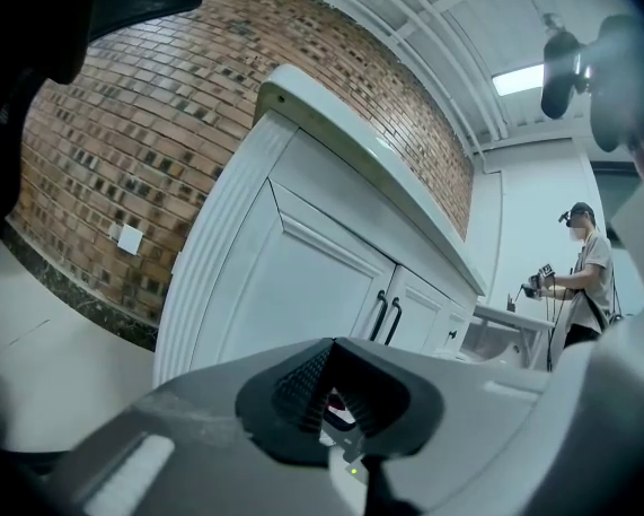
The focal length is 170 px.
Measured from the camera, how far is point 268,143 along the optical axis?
0.189 meters

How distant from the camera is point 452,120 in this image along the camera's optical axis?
4.171ft

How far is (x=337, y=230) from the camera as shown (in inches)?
9.91

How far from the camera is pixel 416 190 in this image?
10.32 inches

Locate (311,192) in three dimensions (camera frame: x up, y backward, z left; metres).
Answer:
(0.090, -0.225, 0.014)

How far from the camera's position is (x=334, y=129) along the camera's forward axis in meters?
0.188

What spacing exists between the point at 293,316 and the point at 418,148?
1370 mm

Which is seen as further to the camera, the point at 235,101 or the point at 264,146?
the point at 235,101

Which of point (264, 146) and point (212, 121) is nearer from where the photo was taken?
point (264, 146)

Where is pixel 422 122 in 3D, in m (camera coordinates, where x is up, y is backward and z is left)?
(1.071, -1.002, -0.796)

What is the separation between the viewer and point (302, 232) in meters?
0.228

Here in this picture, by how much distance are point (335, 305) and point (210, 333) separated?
0.185 m

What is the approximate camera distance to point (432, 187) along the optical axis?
3.594 feet

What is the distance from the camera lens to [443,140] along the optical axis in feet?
3.816

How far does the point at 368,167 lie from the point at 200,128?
68.0cm

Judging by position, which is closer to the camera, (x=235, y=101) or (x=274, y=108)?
(x=274, y=108)

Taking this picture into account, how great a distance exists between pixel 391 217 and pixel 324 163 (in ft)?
0.524
